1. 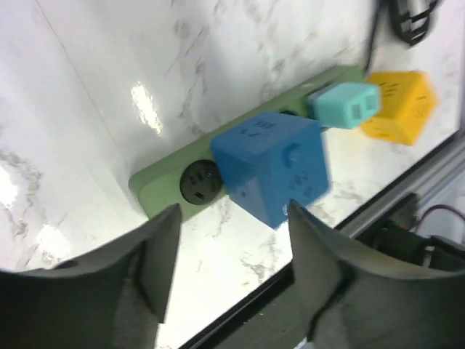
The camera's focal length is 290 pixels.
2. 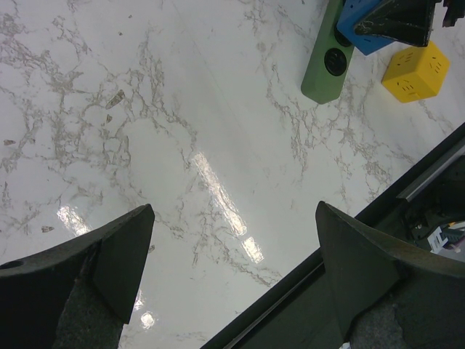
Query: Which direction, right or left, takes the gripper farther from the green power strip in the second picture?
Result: left
